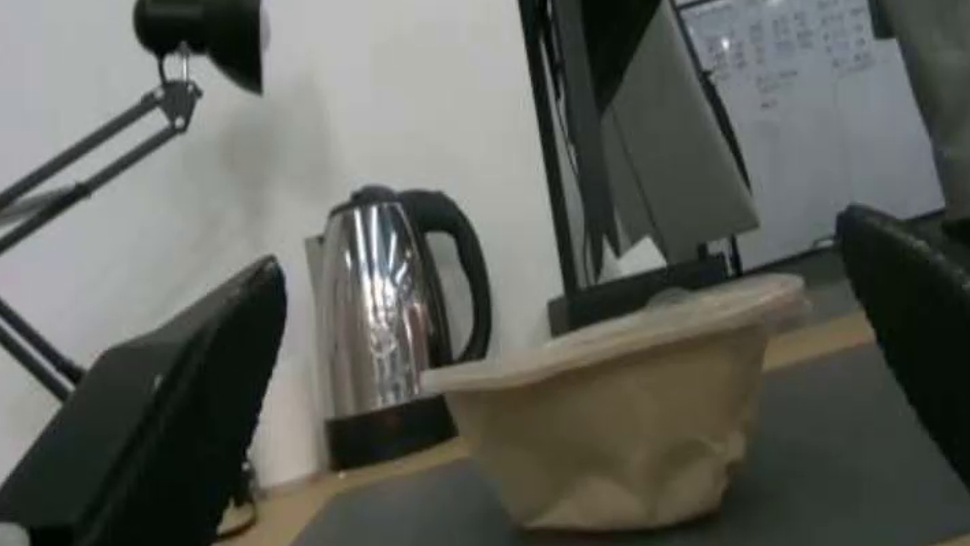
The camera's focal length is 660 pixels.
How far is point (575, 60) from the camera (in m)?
1.039
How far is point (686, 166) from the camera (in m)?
1.924
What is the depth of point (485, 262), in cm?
81.7
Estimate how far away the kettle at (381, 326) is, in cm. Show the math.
Actual size ≈ 20.1 cm
Edges: (319, 329), (491, 322)
Size in pixels = √((491 − 319)² + (329 − 322)²) = 172 px
Depth = focal length × actual size / size in pixels = 660 × 20.1 / 172 = 77.1 cm
